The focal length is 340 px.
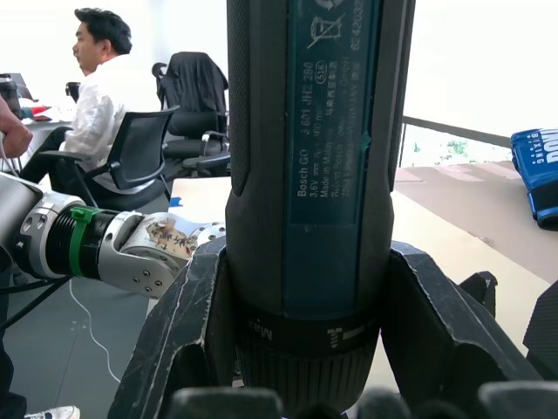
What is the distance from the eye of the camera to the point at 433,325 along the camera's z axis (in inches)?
2.37

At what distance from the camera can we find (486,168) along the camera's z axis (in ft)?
2.539

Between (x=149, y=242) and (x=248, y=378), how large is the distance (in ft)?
0.592

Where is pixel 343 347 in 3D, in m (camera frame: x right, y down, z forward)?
(0.013, 0.031, 0.075)

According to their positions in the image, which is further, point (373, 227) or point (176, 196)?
point (176, 196)

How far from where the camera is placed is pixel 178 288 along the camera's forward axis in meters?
0.067

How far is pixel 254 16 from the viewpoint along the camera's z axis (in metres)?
0.058

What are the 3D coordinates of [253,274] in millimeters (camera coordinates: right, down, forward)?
(-6, 14, 71)

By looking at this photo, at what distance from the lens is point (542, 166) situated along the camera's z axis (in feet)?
1.834

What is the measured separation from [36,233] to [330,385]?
0.848 feet

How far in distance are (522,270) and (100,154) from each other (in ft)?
4.999

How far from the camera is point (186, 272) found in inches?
2.83

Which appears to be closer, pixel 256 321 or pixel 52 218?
pixel 256 321

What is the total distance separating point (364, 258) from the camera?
69 mm

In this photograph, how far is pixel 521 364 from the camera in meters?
0.055

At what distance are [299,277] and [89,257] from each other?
23.6 cm

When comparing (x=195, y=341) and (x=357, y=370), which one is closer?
(x=195, y=341)

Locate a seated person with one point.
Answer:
[97,97]
